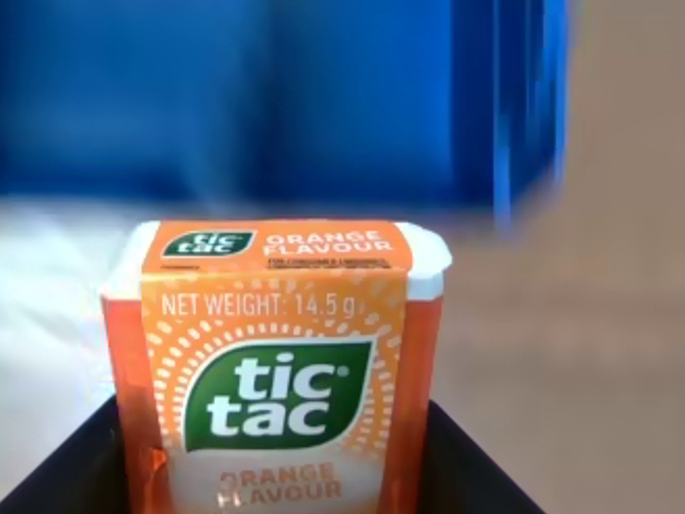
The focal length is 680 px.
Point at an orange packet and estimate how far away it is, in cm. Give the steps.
Location: (271, 315)
Opposite edges: (117, 392), (427, 392)
Size in pixels = 427 - 117 = 310 px
Physical size ≈ 3.5 cm
Depth = focal length · physical size / size in pixels = 680 · 3.5 / 310 = 7.7 cm
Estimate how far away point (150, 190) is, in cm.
27.0
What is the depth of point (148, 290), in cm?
7.1
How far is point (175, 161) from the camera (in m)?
0.273
